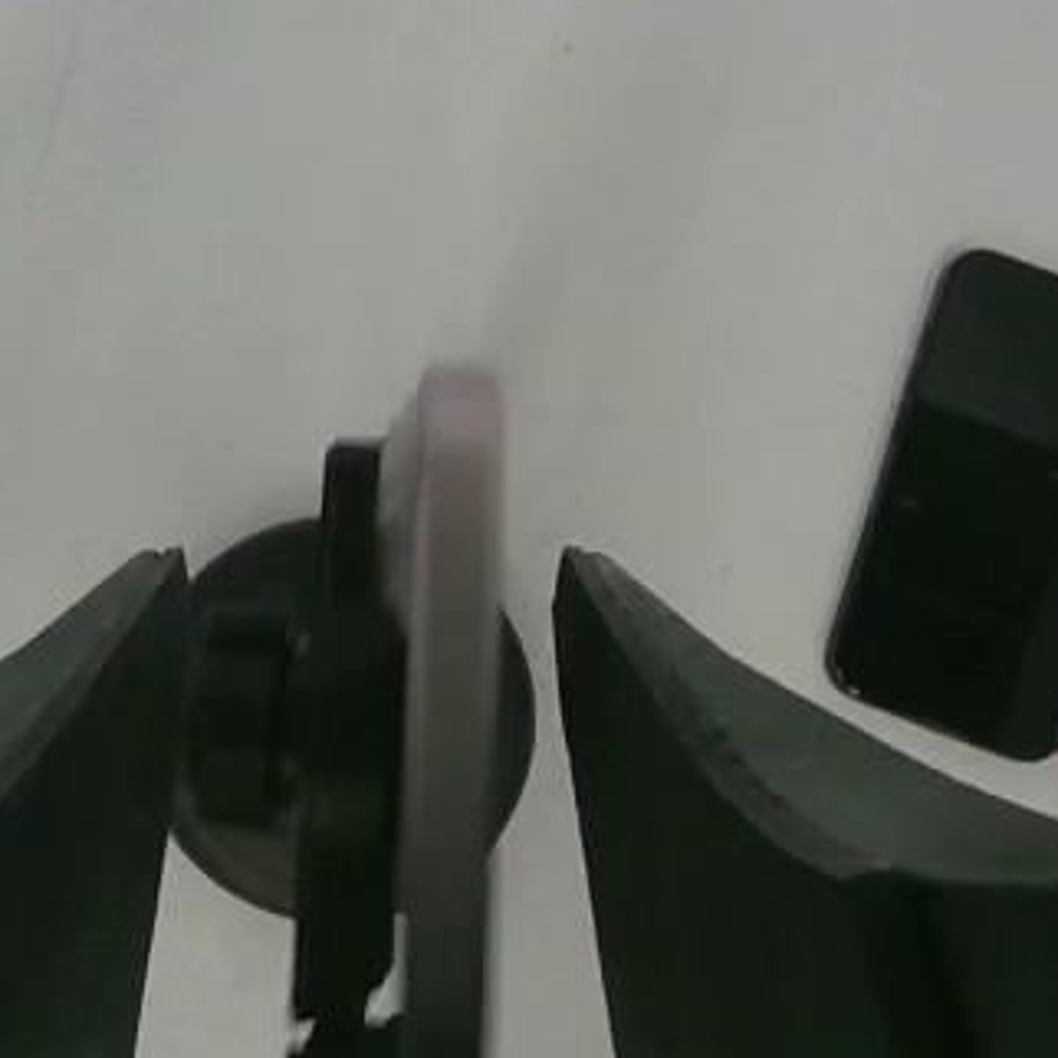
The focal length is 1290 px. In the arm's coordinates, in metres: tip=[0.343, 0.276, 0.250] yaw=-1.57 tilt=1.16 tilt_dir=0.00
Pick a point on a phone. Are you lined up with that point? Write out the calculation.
Phone: at (451, 724)
Spot straight below the gripper: (377, 709)
Offset right in the image ≈ 0.008 m
Offset up in the image ≈ -0.018 m
Image right, in the arm's axes = (cos(yaw), sin(yaw)) = (cos(-1.57), sin(-1.57)) = (0.001, -1.000)
Image up, in the arm's axes = (-sin(yaw), cos(yaw)) = (1.000, 0.001)
Move = offset right × image right + offset up × image up = 0.008 × (0.001, -1.000) + (-0.018) × (1.000, 0.001) = (-0.018, -0.008) m
New position = tip + move = (0.343, 0.276) + (-0.018, -0.008) = (0.325, 0.268) m
Length of the move = √((-0.018)² + (-0.008)²) = 0.01970 m
Lined up (within 0.02 m)? 0.01970 < 0.02, so yes
